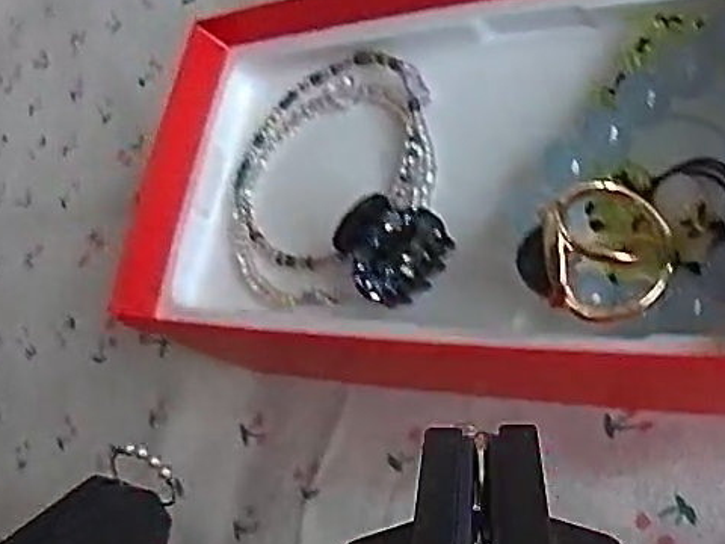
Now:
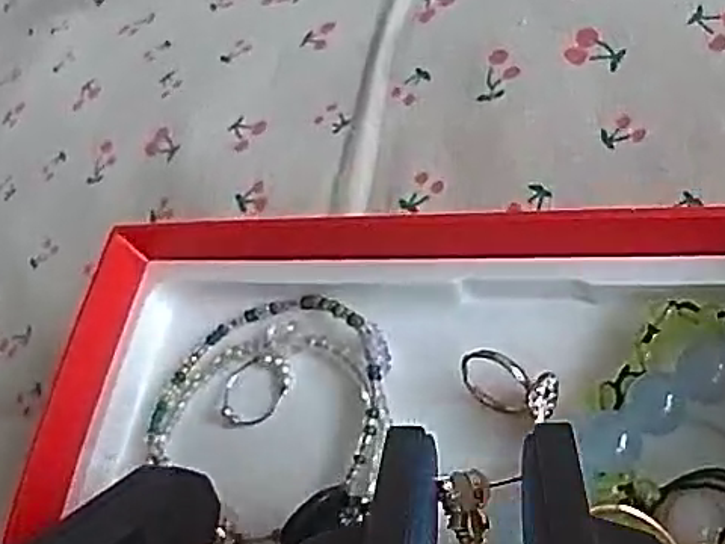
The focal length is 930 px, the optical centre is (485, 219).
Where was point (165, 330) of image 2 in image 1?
[246, 102]
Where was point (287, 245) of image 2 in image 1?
[341, 12]
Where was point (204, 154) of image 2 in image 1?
out of view
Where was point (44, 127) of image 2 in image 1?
out of view
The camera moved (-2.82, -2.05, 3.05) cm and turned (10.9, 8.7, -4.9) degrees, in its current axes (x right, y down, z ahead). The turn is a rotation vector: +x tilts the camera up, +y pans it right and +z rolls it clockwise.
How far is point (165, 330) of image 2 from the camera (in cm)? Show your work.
In image 1: (246, 102)
Lens distortion: too large to triangulate
Depth ≈ 23.0 cm
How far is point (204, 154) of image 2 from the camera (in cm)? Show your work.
In image 1: out of view, so can't triangulate
Depth ≈ 31.2 cm
